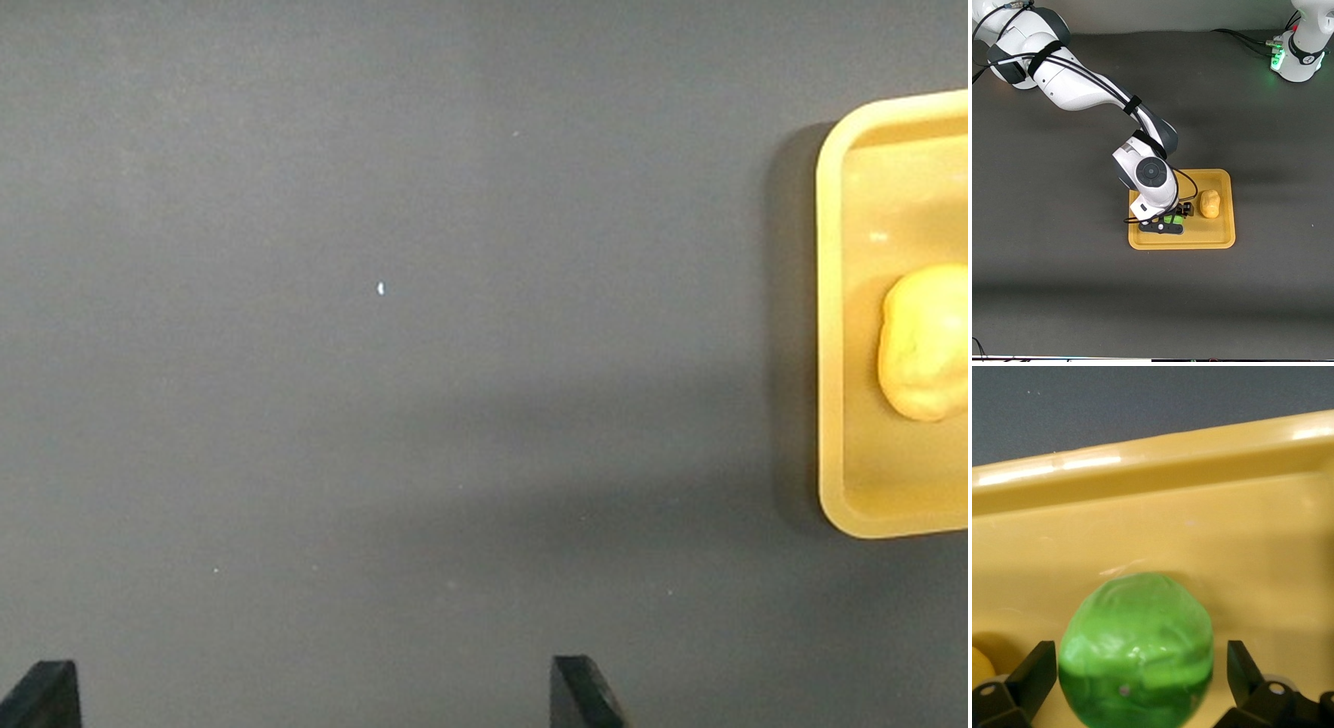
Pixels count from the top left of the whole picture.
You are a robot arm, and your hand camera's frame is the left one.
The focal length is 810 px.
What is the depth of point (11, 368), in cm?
52.0
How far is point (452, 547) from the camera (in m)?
0.543
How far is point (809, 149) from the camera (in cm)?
48.5
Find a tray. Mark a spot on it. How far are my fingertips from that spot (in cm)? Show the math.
Where the fingertips would meet: at (318, 710), depth ~ 16.4 cm
Tray: at (838, 314), depth ~ 48.0 cm
Ahead = object depth - fingertip depth = 48.0 - 16.4 = 31.6 cm
Right of the fingertips ~ 29.1 cm
Down from the fingertips ~ -11.7 cm
Total distance = sqrt(ahead**2 + right**2 + down**2) = sqrt(31.6**2 + 29.1**2 + (-11.7)**2) = 44.5 cm
